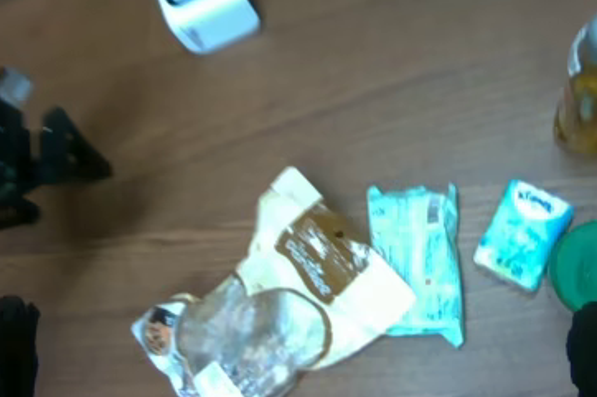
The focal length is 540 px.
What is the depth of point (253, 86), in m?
0.57
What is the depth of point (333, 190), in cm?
50.5
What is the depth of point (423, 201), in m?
0.45
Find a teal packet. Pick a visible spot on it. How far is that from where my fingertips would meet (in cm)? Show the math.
Where the fingertips would meet: pixel (313, 327), depth ≈ 9.5 cm
Teal packet: pixel (413, 214), depth ≈ 45.1 cm
Ahead = object depth - fingertip depth = 45.1 - 9.5 = 35.6 cm
Right of the fingertips ≈ 8.3 cm
Down from the fingertips ≈ 3.6 cm
Distance = √(ahead² + right² + down²) = √(35.6² + 8.3² + 3.6²) = 36.7 cm
